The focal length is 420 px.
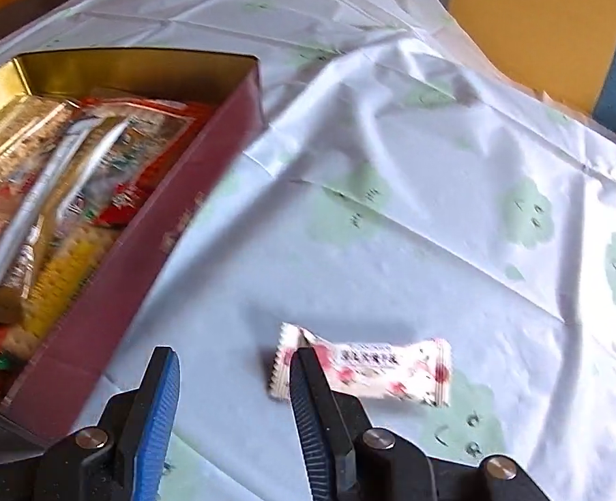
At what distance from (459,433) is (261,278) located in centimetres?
13.0

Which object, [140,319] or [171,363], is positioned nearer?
[171,363]

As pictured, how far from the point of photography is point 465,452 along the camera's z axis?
0.572 ft

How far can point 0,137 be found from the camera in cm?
27.0

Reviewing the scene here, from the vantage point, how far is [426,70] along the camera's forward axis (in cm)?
36.6

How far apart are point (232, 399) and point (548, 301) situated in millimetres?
193

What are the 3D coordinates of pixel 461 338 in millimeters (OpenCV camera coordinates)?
(83, 46, 210)

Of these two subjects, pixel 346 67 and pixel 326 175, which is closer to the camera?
pixel 326 175

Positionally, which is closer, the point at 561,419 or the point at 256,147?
the point at 561,419

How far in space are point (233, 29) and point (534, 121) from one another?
0.33 meters

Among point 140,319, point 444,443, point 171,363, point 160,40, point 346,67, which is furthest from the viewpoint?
point 160,40

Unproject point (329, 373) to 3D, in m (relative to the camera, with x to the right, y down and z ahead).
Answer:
(0.010, 0.053, 0.179)

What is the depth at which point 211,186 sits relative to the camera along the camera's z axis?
24.2 centimetres

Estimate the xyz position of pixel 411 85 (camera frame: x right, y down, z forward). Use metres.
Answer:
(0.096, -0.143, 0.344)

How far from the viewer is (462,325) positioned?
8.45 inches

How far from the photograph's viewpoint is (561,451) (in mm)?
174

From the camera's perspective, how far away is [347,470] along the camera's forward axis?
7.6cm

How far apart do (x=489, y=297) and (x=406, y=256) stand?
55 mm

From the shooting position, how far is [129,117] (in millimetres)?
269

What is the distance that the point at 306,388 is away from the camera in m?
0.10

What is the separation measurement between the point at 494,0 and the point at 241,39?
63.4 centimetres

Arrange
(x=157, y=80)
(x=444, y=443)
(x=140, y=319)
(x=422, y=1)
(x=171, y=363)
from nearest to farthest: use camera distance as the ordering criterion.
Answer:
(x=171, y=363), (x=444, y=443), (x=140, y=319), (x=157, y=80), (x=422, y=1)

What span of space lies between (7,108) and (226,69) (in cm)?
21.4
